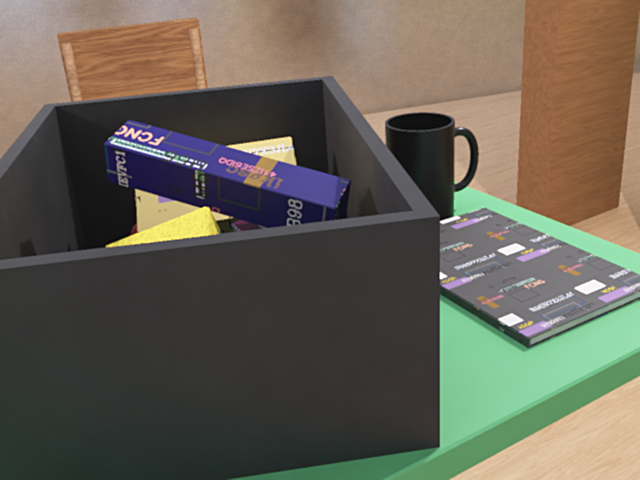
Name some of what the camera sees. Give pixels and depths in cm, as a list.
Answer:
- mug [431, 155]: 79.3 cm
- box [223, 178]: 56.8 cm

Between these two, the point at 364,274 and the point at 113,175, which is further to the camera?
the point at 113,175

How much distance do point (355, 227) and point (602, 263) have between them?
0.38 m

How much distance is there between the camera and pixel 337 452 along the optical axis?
1.614 ft

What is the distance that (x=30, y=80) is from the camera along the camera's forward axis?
3713 mm

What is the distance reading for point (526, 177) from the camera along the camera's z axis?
2.69 metres

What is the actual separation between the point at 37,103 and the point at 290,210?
3559 millimetres

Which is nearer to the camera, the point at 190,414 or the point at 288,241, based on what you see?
the point at 288,241

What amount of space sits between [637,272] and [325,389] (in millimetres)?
385

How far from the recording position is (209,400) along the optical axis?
1.513ft

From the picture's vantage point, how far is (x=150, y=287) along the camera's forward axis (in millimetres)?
424

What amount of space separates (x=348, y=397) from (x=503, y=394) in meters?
0.14

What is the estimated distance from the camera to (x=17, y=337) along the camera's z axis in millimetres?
425

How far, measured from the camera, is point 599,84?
2569 millimetres

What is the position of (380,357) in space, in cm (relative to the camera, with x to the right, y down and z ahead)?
(3.8, 7.4, 46.6)

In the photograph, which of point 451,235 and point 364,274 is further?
point 451,235

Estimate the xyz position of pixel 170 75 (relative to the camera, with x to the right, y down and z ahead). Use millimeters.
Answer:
(-468, -515, 2325)

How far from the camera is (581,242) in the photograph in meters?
0.77
